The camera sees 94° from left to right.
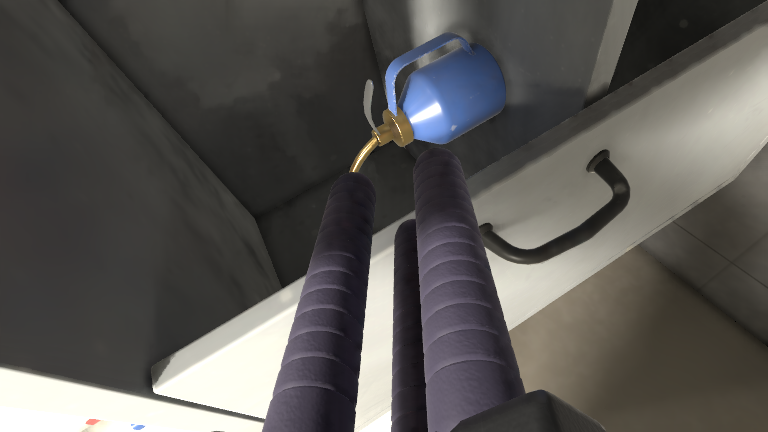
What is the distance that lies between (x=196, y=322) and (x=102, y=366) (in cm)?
11.1

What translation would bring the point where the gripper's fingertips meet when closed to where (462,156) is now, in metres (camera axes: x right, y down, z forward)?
(0.107, -0.077, 0.378)

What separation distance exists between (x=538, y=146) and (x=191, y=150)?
0.53 metres

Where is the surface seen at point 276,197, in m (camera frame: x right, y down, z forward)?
(-0.219, -0.038, 0.728)

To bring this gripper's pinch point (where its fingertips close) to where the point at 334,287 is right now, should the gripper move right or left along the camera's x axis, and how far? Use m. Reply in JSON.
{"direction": "left", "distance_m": 0.019}

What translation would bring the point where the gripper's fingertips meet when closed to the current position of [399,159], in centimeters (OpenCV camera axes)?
(2.5, -10.8, 60.6)

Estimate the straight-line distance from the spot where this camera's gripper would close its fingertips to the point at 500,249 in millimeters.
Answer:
133

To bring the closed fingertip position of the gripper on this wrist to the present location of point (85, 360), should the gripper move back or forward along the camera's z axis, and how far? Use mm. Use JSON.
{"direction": "forward", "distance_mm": 34}

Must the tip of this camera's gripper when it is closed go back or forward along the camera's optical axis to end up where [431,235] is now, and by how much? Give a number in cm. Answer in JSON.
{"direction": "back", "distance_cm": 5.3}

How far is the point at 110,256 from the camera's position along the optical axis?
0.24m

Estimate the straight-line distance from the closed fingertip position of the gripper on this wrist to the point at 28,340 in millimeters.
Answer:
172

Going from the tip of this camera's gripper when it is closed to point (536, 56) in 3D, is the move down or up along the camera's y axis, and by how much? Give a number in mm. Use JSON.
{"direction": "up", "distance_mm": 119}

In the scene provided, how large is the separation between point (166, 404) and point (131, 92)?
0.41 metres

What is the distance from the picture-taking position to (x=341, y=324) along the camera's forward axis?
78 millimetres

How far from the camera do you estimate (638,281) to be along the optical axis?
2.852 feet

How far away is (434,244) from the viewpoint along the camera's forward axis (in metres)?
0.09

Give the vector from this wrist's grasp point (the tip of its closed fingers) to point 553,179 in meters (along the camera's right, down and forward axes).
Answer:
(0.117, -0.017, 0.121)

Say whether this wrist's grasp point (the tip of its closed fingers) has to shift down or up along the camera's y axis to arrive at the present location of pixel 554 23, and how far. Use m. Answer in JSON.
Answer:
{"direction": "up", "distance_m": 0.128}

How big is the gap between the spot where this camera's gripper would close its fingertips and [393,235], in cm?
8.6

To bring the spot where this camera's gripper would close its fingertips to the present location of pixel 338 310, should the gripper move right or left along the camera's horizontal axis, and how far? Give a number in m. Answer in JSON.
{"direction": "left", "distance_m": 0.017}
